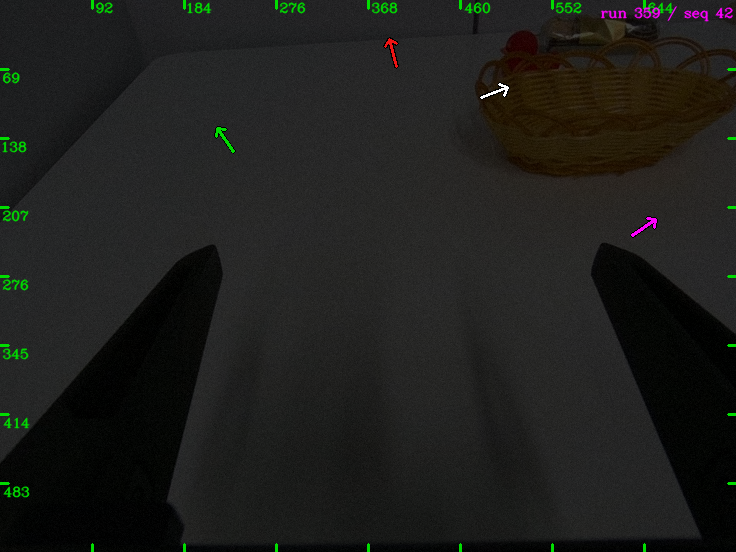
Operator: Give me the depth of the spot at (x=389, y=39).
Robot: Approx. 58.0cm.
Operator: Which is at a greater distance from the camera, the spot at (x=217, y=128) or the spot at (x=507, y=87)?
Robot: The spot at (x=217, y=128).
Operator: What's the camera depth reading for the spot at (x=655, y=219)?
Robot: Approx. 28.9cm.
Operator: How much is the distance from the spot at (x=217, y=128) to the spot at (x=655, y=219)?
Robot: Approx. 34.1cm.
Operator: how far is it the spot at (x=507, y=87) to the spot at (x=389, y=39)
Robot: Approx. 26.4cm.
